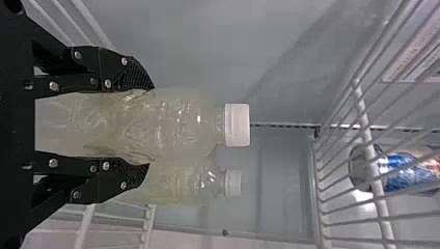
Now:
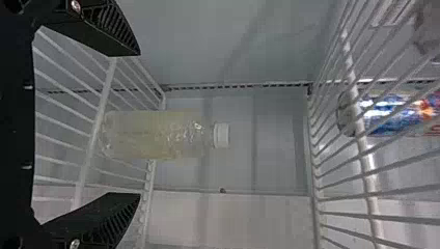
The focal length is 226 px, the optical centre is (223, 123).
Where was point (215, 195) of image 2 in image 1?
[217, 238]
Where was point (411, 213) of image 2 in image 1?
out of view
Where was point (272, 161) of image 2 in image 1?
[277, 203]
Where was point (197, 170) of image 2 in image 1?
[199, 209]
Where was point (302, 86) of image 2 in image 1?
[309, 128]
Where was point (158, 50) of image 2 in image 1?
[170, 88]
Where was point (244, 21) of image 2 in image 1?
[260, 69]
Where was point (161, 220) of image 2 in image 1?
out of view
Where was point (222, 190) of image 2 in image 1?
[224, 232]
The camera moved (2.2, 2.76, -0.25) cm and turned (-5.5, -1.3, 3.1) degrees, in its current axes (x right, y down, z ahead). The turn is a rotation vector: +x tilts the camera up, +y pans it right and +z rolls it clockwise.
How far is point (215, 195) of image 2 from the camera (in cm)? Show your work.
Match in image 1: (217, 238)
Lens distortion: small
Corrected for the turn = (217, 238) rotated by (5.5, 1.3, -3.1) degrees = (228, 212)
Parallax in y = 212 - 195 = 17 px
Pixels from centre = 212 - 123 = 89 px
Depth = (focal length * move down - pixels from centre * move ahead) / parallax = (226 * 2.76 - 89 * (-0.25)) / 17 = (623.76 - (-22.25)) / 17 = 646.01 / 17 = 38.0 cm
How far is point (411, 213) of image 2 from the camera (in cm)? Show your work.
Match in image 1: out of view, so can't triangulate
Depth by eye ~ 32.9 cm
